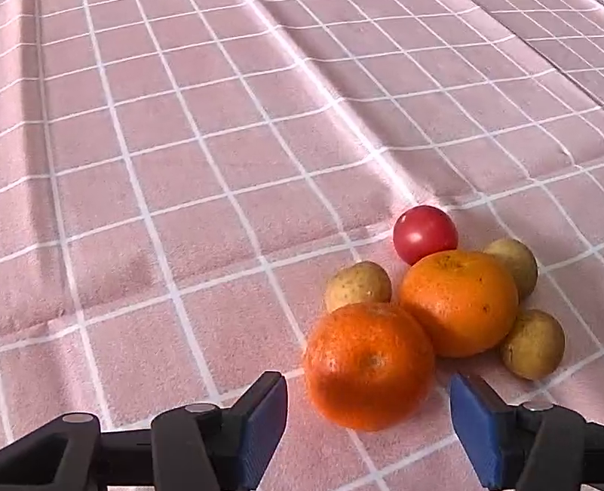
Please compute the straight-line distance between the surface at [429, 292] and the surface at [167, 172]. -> About 14.2 cm, straight-line.
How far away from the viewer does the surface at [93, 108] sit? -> It's roughly 29.6 cm from the lens.
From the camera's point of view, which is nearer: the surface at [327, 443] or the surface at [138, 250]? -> The surface at [327, 443] is closer.
